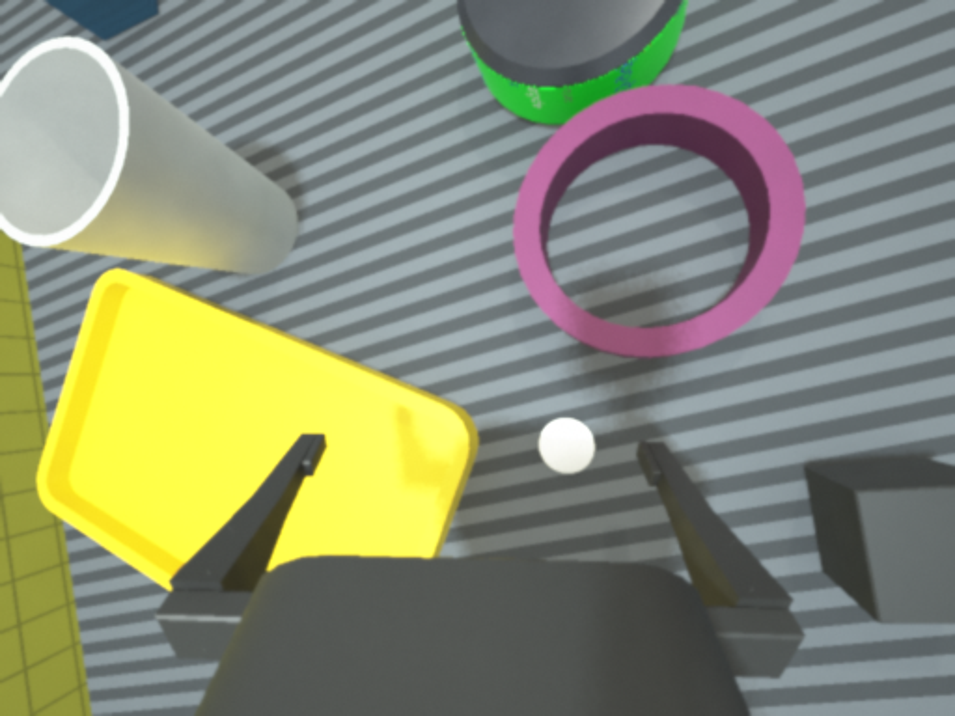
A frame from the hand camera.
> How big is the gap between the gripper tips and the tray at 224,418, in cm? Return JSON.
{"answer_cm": 15.9}
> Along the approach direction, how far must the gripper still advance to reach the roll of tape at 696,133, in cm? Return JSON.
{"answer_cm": 7.6}
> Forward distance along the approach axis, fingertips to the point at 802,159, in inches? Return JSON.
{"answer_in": 3.0}
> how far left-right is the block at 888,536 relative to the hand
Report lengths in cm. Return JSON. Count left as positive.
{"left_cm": -11.4}
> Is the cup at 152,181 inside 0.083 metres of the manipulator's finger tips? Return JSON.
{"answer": false}
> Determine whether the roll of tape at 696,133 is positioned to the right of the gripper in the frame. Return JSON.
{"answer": true}
